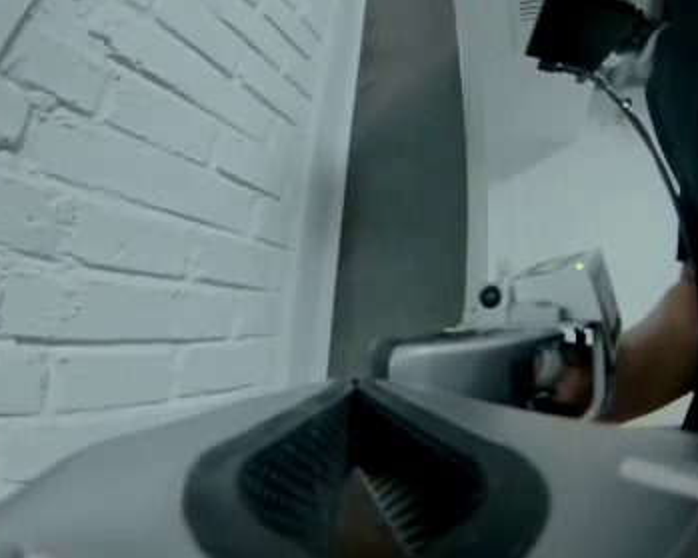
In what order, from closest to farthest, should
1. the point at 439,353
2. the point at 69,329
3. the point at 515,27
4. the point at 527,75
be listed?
1. the point at 439,353
2. the point at 69,329
3. the point at 515,27
4. the point at 527,75

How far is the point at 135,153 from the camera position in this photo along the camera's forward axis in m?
0.213

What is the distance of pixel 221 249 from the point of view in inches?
12.25

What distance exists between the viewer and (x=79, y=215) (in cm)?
18.3

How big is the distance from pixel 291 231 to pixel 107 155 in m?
0.243

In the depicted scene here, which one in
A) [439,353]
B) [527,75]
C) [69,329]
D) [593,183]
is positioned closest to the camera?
[439,353]

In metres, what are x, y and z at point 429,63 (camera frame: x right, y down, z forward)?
(0.130, -0.332, 0.392)

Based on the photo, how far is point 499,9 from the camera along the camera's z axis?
3.070 ft

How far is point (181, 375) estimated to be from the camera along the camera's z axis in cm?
28.7

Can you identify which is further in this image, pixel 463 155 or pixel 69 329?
pixel 463 155

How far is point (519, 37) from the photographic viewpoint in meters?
1.081

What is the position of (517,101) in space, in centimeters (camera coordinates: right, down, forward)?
(109.4, -109.8, 159.1)

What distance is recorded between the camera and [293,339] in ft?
1.399

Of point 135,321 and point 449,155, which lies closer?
point 135,321

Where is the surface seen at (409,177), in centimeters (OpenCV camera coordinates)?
(8.7, -14.3, 40.9)

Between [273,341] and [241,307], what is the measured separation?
77mm

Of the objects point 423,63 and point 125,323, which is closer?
point 125,323

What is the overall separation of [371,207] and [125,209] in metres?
0.319

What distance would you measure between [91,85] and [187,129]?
0.100m

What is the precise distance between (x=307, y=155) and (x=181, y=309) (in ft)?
0.888

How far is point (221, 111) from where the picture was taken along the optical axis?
0.279 meters

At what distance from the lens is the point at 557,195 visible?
217.7 cm

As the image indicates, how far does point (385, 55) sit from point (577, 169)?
253.1cm
